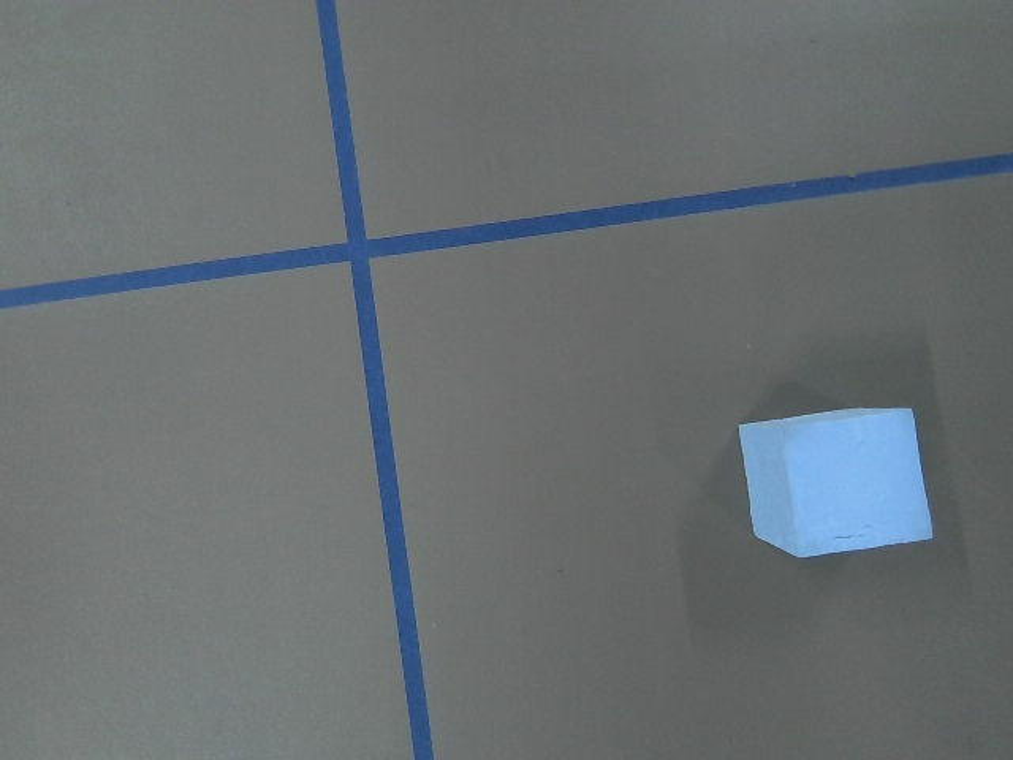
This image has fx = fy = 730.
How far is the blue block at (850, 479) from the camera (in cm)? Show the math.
Physical span ≈ 8.0 cm
Edge pixels: (749, 495), (921, 469)
Apparent span = √((921 - 749)² + (495 - 469)²) = 174 px
Distance from the camera = focal length · physical span / apparent span = 730 · 8.0 / 174 = 33.6 cm
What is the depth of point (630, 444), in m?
0.390
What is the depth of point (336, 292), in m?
0.393
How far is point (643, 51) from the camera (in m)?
0.396
